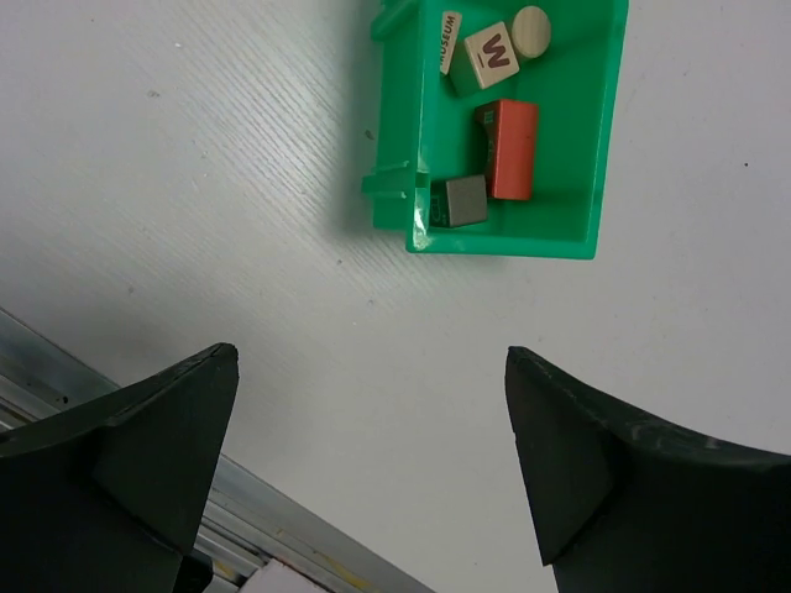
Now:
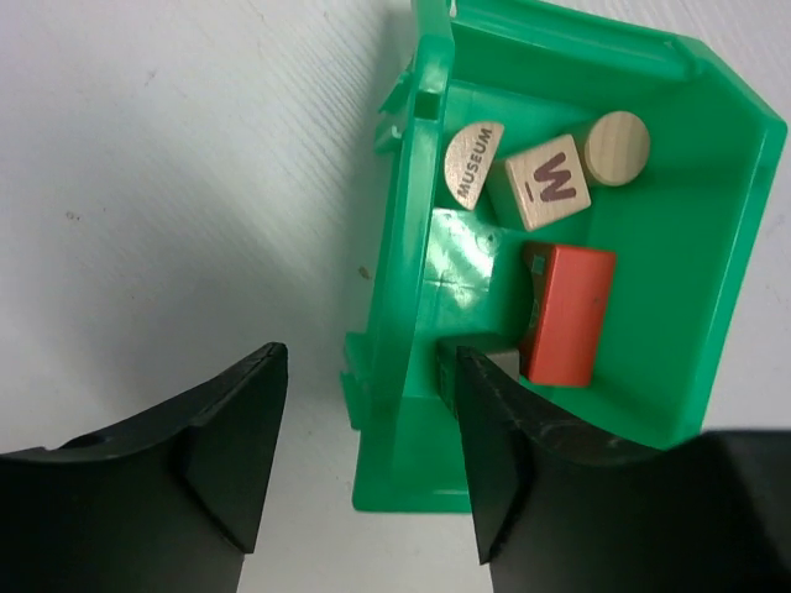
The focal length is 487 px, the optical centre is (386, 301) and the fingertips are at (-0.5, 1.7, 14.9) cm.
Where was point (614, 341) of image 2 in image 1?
[543, 162]
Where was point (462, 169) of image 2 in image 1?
[439, 44]
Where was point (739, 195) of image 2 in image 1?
[606, 48]
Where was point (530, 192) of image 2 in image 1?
[481, 61]
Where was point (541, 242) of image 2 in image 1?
[488, 103]
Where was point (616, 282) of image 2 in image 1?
[539, 124]
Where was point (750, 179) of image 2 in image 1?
[612, 34]
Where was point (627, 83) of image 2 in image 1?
out of view
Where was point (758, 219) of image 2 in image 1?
[618, 58]
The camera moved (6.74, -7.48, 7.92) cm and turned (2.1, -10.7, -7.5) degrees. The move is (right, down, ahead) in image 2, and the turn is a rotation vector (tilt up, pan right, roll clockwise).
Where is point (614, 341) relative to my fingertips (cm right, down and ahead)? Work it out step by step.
Same point in image 1: (543, 162)
Lens distortion: small
Corrected for the turn = (543, 162) rotated by (-2.1, 10.7, 7.5) degrees = (666, 199)
Shift in y = 199 − 341 = -142 px
Pixels from centre = 199 − 301 = -102 px
Depth = (focal length × move down − pixels from centre × move ahead) / shift = (487 × (-7.48) − (-102) × 7.92) / (-142) = (-3642.76 − (-807.84)) / (-142) = -2834.92 / (-142) = 20.0 cm
Right of the camera = (x − centre x) × depth / focal length = (614 − 386) × 20.0 / 487 = 9.4 cm
Down from the camera = (y − centre y) × depth / focal length = (341 − 301) × 20.0 / 487 = 1.6 cm
Offset = (right, down, depth) − fingertips = (9.4, 1.6, 20.0) − (-0.5, 1.7, 14.9) = (9.9, -0.1, 5.1) cm
Is that point where the fingertips would close? no
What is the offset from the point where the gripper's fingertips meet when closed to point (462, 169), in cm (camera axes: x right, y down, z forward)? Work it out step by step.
Same point in image 1: (439, 44)
Lens distortion: small
Corrected for the turn = (439, 44) rotated by (-2.1, 10.7, 7.5) degrees = (565, 71)
Shift in x = 565 − 462 = 103 px
Pixels from centre = 565 − 386 = 179 px
Depth = (focal length × move right − pixels from centre × move ahead) / shift = (487 × 6.74 − 179 × 7.92) / 103 = (3282.38 − 1417.68) / 103 = 1864.7 / 103 = 18.1 cm
Right of the camera = (x − centre x) × depth / focal length = (462 − 386) × 18.1 / 487 = 2.8 cm
Down from the camera = (y − centre y) × depth / focal length = (169 − 301) × 18.1 / 487 = -4.9 cm
Offset = (right, down, depth) − fingertips = (2.8, -4.9, 18.1) − (-0.5, 1.7, 14.9) = (3.3, -6.6, 3.2) cm
Is that point where the fingertips would close? no
